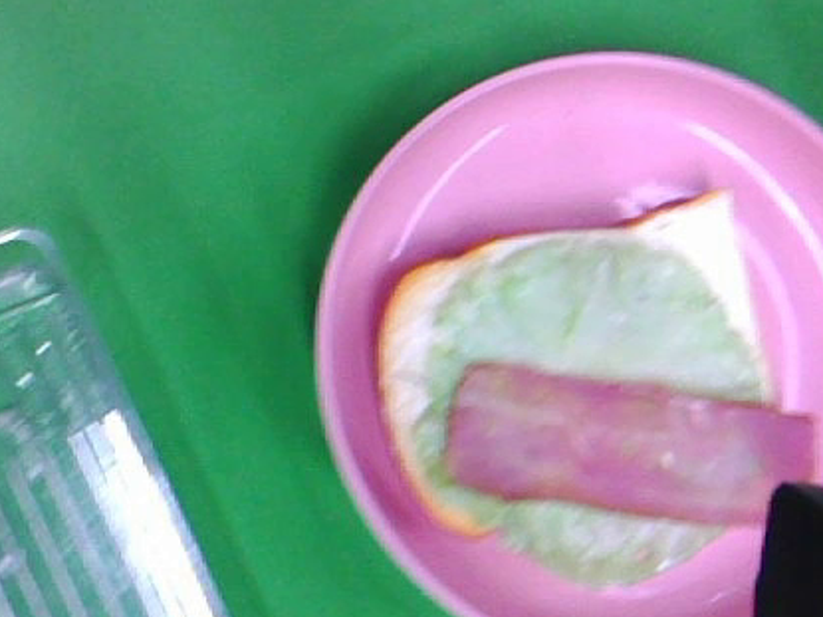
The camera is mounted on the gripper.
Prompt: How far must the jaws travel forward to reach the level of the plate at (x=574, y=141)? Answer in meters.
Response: 0.243 meters more.

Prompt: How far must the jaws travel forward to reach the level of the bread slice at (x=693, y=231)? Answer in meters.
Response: 0.219 meters more.

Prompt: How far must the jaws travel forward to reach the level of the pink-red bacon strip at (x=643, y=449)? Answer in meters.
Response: 0.184 meters more.

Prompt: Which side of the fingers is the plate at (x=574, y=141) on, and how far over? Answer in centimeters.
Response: Should be 7.8 centimeters right.

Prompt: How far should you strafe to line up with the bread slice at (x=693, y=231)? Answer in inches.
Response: About 4.5 inches right, I think.

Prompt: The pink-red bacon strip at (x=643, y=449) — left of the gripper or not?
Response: no

